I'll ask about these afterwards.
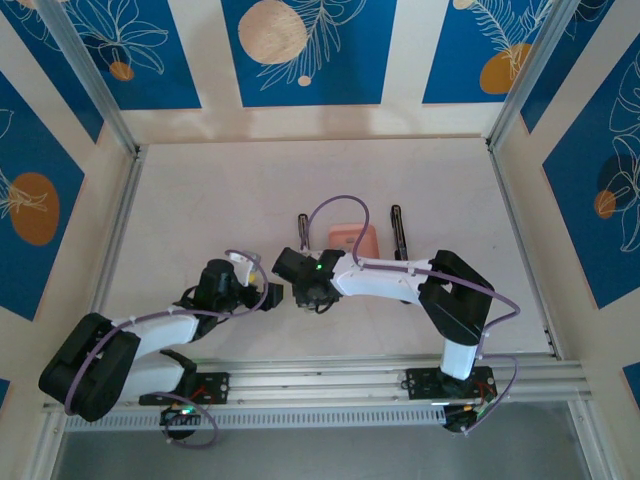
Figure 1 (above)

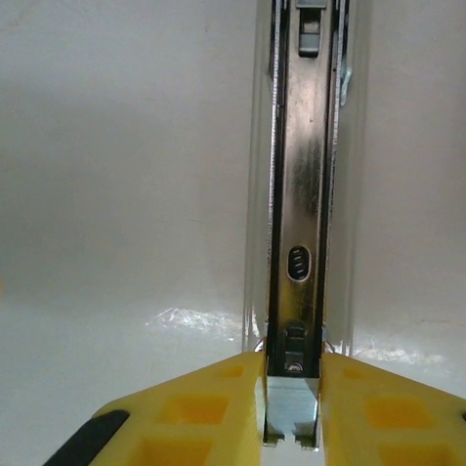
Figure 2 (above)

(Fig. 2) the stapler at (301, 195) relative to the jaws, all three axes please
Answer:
Estimate: 0.1 centimetres to the right, 3.8 centimetres up and 1.9 centimetres forward.
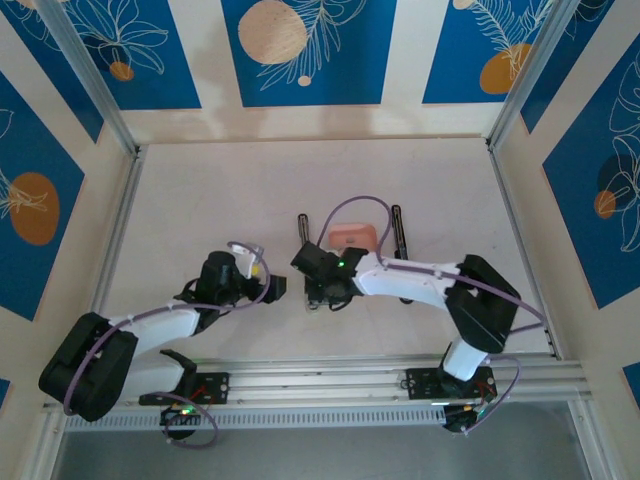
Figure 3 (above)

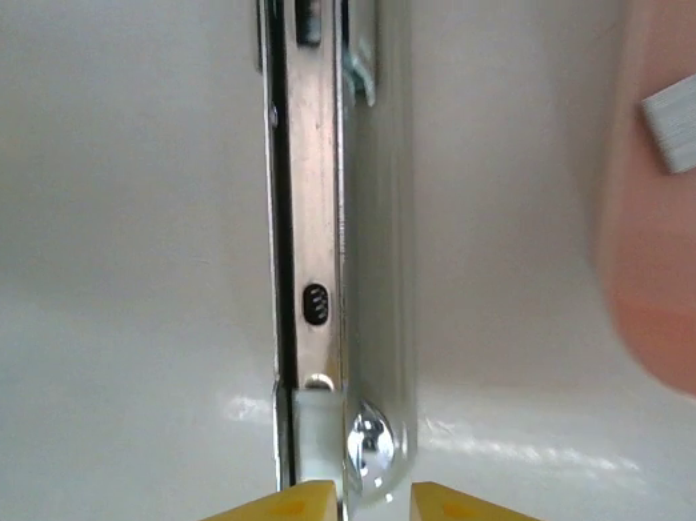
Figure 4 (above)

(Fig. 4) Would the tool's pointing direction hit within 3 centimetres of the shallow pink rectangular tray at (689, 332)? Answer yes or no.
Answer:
no
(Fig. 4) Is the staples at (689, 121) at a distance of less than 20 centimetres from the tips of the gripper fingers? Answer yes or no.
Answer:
yes
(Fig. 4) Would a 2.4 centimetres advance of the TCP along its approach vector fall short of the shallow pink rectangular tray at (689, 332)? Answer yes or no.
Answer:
yes
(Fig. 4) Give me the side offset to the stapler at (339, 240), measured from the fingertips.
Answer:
0.7 centimetres to the left, roughly.
